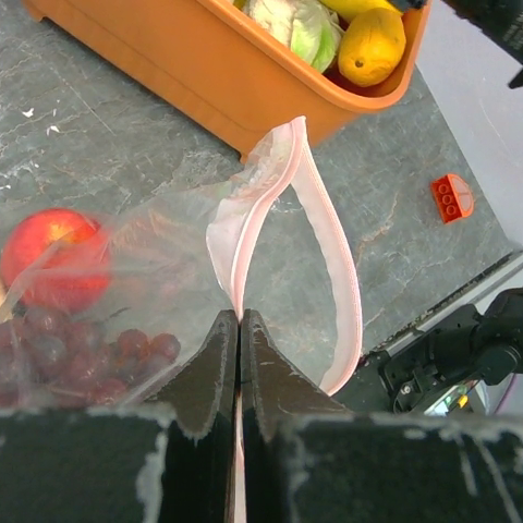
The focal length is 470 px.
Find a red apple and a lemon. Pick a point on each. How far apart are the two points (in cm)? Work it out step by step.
Red apple: pixel (47, 229), depth ≈ 31.1 cm
Lemon: pixel (372, 49), depth ≈ 42.4 cm
Offset in the image plane ≈ 29.9 cm
Depth offset = 42.4 − 31.1 = 11.3 cm
Total distance = √(offset in the image plane² + depth offset²) = √(29.9² + 11.3²) = 32.0 cm
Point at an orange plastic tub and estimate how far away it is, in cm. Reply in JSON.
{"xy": [189, 46], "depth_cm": 39.2}
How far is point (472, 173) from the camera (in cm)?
73.9
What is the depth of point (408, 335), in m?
0.567
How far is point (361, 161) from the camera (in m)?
0.617
